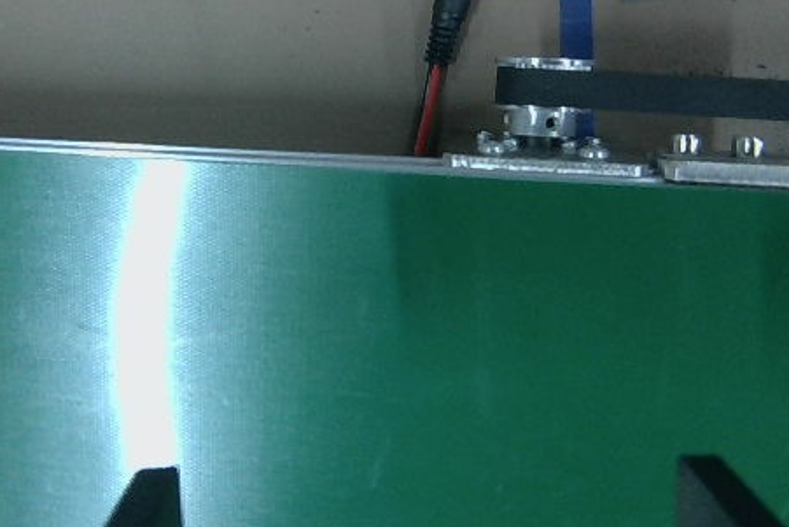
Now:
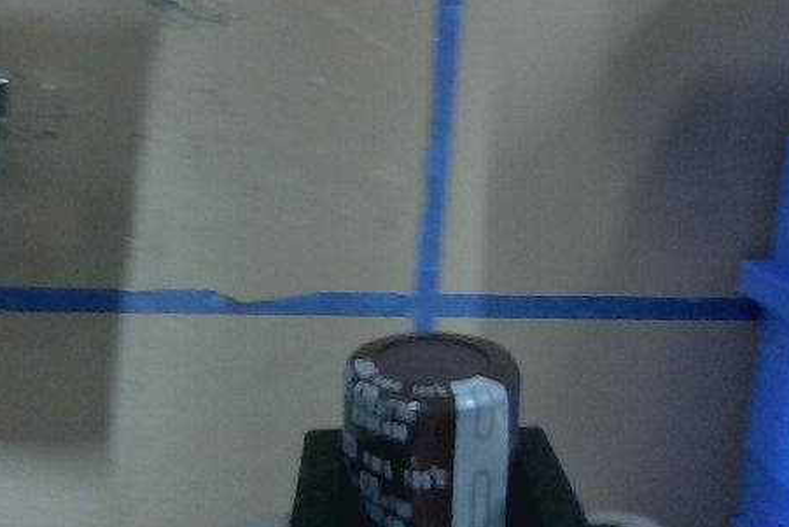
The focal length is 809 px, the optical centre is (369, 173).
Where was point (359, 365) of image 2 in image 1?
moved
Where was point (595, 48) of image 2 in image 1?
out of view
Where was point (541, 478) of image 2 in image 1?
on the gripper
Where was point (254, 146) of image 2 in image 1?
out of view
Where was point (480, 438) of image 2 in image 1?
moved
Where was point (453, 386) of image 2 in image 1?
moved
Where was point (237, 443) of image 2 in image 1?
out of view
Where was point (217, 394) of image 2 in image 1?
out of view
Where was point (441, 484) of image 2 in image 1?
moved
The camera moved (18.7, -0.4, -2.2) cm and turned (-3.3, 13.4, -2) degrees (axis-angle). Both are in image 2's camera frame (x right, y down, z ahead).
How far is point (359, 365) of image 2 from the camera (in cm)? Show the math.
Match in image 1: it moved, so can't triangulate
Depth by eye ≈ 13.3 cm
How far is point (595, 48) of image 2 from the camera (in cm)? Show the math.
Match in image 1: out of view, so can't triangulate
Depth by eye ≈ 31.4 cm
